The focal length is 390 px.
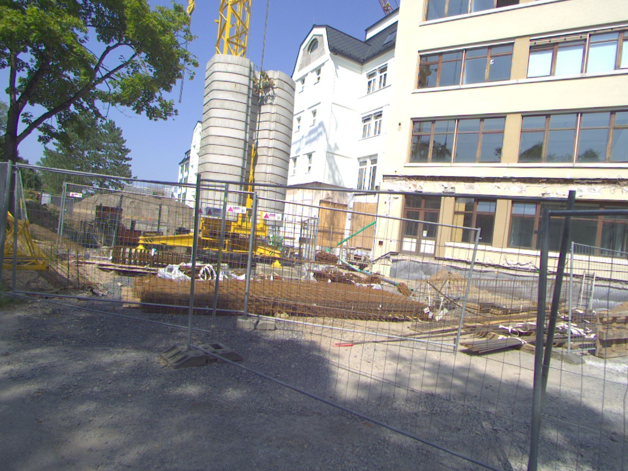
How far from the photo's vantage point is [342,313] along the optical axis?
7639mm

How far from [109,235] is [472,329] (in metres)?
14.0

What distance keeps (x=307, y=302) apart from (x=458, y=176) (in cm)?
1623

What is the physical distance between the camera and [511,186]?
19559mm

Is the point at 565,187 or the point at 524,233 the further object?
the point at 524,233

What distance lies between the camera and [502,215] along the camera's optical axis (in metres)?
19.7

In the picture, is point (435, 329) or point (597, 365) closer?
point (597, 365)

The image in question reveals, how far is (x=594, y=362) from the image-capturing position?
6.48m

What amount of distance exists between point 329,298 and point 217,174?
645 cm

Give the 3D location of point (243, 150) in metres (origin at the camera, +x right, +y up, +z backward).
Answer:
(-2.24, 2.64, -12.66)

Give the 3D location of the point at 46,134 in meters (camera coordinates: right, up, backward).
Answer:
(-10.90, 3.99, -16.57)

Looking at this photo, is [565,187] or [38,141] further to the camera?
[565,187]

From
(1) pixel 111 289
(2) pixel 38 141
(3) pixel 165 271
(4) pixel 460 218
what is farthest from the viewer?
(4) pixel 460 218

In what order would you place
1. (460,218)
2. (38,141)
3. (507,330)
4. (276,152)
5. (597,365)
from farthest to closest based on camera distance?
(460,218) → (38,141) → (276,152) → (507,330) → (597,365)

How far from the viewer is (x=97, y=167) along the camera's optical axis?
66.6 meters

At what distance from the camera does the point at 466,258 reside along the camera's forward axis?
20.4 m

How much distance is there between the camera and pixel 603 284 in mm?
17150

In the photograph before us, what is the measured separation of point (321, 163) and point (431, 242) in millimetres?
15156

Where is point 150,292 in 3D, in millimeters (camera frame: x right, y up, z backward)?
(-2863, -960, -6945)

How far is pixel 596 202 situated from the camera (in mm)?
17648

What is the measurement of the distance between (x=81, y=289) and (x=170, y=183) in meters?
3.50

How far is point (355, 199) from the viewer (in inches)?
1385

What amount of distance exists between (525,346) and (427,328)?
181 centimetres
